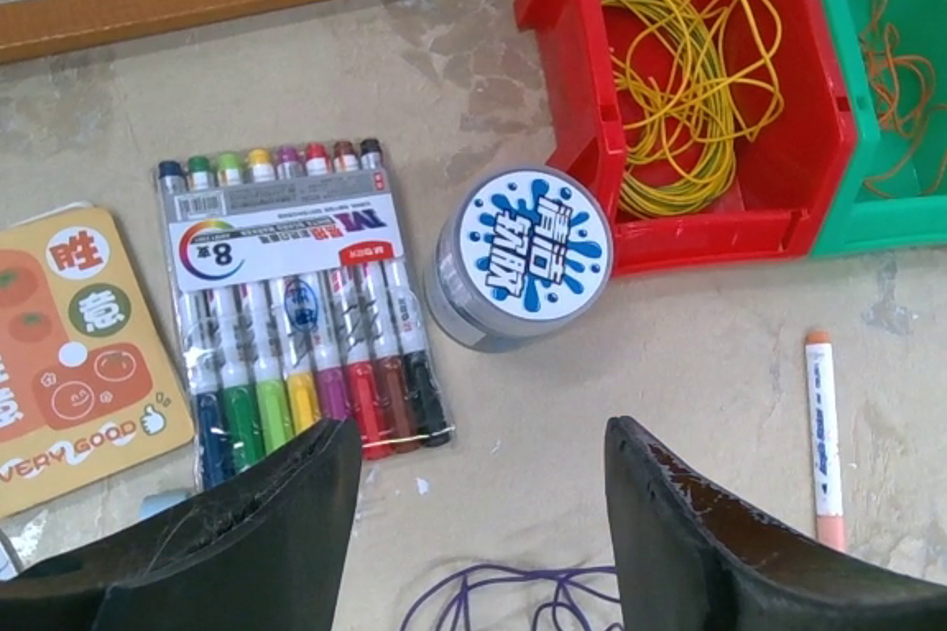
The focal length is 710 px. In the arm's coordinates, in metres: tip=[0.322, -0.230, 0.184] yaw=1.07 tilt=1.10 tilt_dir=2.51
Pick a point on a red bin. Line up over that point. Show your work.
Red bin: pixel (760, 224)
Spot straight below the gripper: (396, 466)
Offset right in the image ≈ 0.156 m
Offset up in the image ≈ 0.111 m
Image right, in the arm's axes = (cos(yaw), sin(yaw)) = (cos(1.07), sin(1.07)) = (0.480, 0.877)
Image up, in the arm's axes = (-sin(yaw), cos(yaw)) = (-0.877, 0.480)
Move = offset right * image right + offset up * image up = 0.156 * (0.480, 0.877) + 0.111 * (-0.877, 0.480) = (-0.022, 0.190) m
Goal = tip + move = (0.322, -0.230) + (-0.022, 0.190) = (0.300, -0.040) m
Distance to move = sqrt((-0.022)^2 + 0.190^2) = 0.191 m
Already lined up (within 0.02 m)? 0.191 >= 0.02, so no
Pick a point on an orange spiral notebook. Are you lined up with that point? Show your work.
Orange spiral notebook: pixel (15, 319)
Spot straight below the gripper: (396, 466)
Offset right in the image ≈ -0.149 m
Offset up in the image ≈ 0.051 m
Image right, in the arm's axes = (cos(yaw), sin(yaw)) = (cos(1.07), sin(1.07)) = (0.480, 0.877)
Image up, in the arm's axes = (-sin(yaw), cos(yaw)) = (-0.877, 0.480)
Move = offset right * image right + offset up * image up = -0.149 * (0.480, 0.877) + 0.051 * (-0.877, 0.480) = (-0.116, -0.106) m
Goal = tip + move = (0.322, -0.230) + (-0.116, -0.106) = (0.206, -0.336) m
Distance to move = sqrt((-0.116)^2 + (-0.106)^2) = 0.157 m
Lined up (within 0.02 m)? 0.157 >= 0.02, so no
